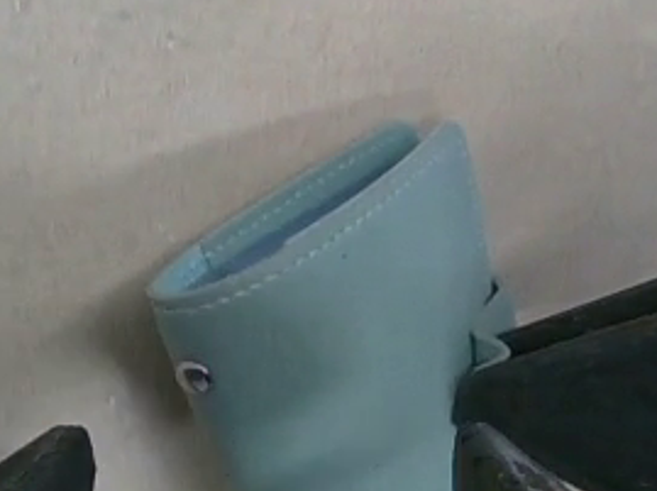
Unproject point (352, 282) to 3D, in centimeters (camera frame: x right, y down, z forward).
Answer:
(0.4, 0.7, 16.7)

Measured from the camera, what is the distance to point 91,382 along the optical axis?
0.175 meters

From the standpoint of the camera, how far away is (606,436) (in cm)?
16.9

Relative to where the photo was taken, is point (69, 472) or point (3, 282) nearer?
point (69, 472)

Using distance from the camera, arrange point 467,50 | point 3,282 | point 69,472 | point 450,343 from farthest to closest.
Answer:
point 467,50 → point 450,343 → point 3,282 → point 69,472

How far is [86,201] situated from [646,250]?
6.00 inches

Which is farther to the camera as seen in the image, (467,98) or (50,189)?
(467,98)

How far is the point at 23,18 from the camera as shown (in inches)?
6.20

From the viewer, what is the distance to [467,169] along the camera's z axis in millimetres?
193

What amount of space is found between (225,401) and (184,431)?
0.027 m

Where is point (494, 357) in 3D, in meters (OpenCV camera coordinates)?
(0.033, 0.023, 0.191)

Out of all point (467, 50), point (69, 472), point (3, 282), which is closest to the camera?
point (69, 472)

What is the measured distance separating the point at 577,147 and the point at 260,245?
0.309 feet

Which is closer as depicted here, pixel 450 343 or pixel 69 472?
pixel 69 472

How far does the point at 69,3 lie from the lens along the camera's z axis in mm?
161

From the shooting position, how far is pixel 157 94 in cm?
17.2

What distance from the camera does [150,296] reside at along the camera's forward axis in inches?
6.39

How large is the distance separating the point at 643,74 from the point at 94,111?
0.464 feet

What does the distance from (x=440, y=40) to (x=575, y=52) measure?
1.59 inches

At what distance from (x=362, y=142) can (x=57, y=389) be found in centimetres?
7.7

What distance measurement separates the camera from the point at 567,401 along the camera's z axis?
17.1 centimetres

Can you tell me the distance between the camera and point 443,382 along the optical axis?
0.187 metres

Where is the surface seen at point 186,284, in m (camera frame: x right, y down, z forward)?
(-0.025, 0.007, 0.167)
